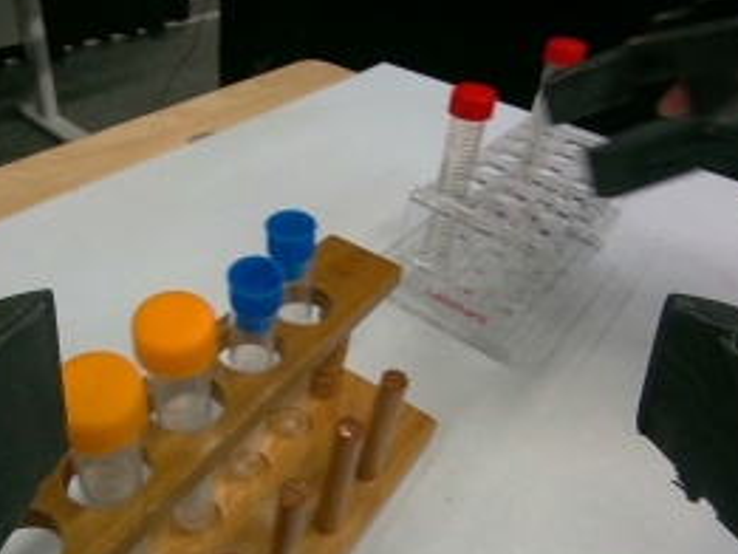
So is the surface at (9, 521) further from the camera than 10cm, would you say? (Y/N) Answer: N.
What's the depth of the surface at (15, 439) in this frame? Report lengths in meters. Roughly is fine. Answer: Depth: 0.07m.
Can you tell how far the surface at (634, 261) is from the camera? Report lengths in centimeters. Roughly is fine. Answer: I'd estimate 44cm.
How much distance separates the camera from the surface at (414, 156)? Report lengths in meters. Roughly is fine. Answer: 0.52m or so.
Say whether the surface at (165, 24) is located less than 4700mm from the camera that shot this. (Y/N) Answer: Y.
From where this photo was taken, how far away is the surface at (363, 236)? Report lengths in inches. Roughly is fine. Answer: About 16in from the camera.
